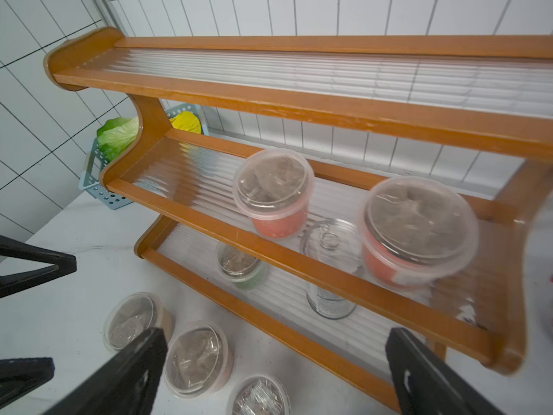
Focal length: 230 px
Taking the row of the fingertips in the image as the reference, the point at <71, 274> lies above it.
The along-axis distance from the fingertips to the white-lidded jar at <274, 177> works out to 14.9 cm.
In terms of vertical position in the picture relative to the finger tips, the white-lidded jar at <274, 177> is further up.
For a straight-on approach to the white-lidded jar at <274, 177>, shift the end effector 0.4 cm to the left and 1.2 cm up.
